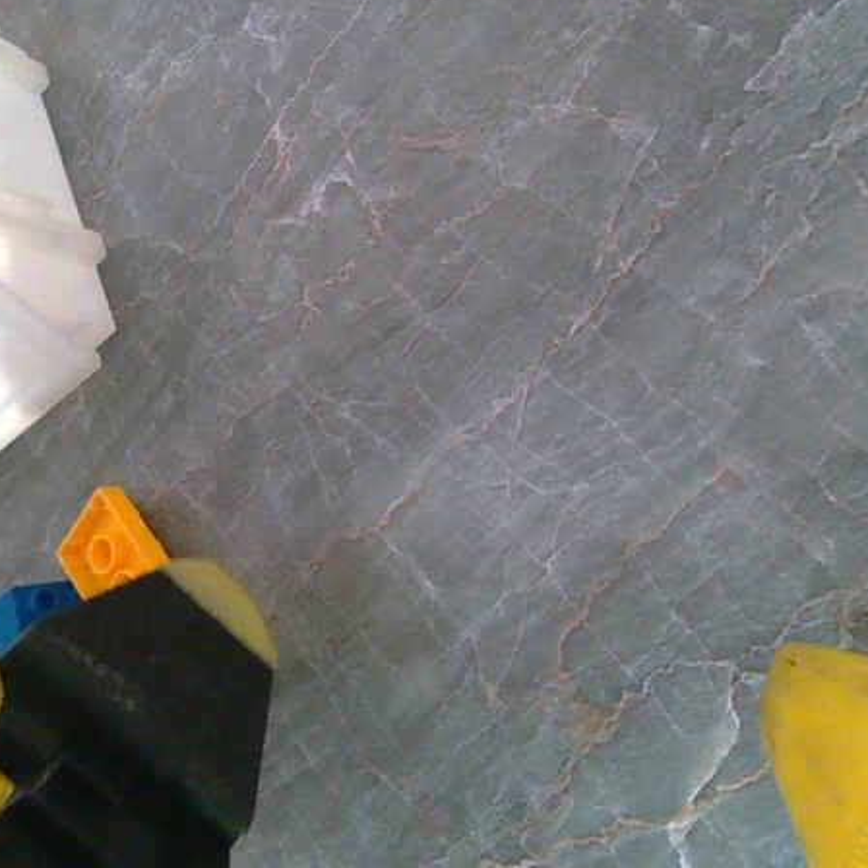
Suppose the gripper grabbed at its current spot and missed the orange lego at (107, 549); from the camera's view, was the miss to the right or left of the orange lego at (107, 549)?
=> right
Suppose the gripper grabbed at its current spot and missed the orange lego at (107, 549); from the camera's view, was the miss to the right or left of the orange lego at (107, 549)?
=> right
